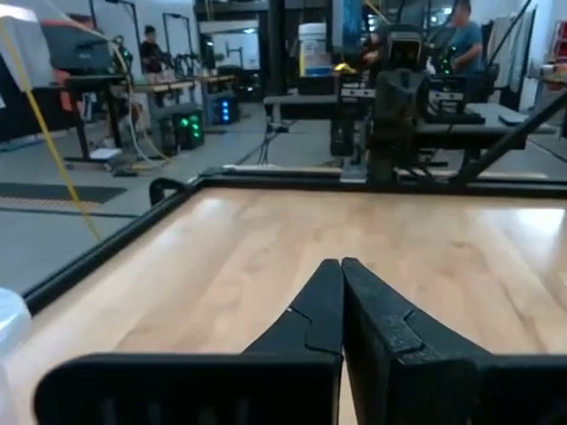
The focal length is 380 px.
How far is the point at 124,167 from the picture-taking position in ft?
13.699

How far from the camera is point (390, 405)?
2.43 inches

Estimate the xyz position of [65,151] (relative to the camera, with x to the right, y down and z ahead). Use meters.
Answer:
(-2.527, -0.707, 4.587)

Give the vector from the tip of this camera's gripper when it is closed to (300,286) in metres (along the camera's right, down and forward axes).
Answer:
(0.003, 0.064, 0.327)

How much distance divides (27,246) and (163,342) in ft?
8.736

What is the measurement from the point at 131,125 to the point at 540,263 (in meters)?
4.540

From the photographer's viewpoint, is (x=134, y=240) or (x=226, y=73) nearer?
(x=134, y=240)

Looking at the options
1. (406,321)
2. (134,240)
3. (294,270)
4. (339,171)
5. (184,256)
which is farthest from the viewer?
(339,171)

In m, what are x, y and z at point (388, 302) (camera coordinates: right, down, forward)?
(0.021, 0.018, 0.077)

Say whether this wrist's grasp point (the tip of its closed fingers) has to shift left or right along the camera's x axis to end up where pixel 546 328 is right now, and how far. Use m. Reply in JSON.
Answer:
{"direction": "right", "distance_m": 0.230}

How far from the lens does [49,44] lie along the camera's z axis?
386.2 cm

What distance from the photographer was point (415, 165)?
0.731 m

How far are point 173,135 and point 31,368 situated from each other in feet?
15.625

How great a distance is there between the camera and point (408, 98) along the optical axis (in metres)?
0.483

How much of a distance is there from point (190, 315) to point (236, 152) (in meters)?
4.359

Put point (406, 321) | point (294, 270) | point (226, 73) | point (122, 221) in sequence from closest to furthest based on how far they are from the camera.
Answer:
point (406, 321) → point (294, 270) → point (122, 221) → point (226, 73)

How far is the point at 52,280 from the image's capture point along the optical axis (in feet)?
1.448

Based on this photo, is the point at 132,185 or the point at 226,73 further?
the point at 226,73

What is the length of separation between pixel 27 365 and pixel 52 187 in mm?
3867

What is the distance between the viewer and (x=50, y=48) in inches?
152.15

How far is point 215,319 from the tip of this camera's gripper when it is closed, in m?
0.303

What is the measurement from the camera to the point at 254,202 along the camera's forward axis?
705 mm

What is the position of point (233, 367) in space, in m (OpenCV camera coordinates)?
(-0.005, 0.014, 0.035)

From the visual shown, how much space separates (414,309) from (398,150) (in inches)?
26.61

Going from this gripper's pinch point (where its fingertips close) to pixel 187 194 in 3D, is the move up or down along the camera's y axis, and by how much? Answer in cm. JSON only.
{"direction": "up", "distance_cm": 5.5}

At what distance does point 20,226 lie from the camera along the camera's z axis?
2.855 m

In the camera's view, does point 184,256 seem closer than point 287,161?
Yes
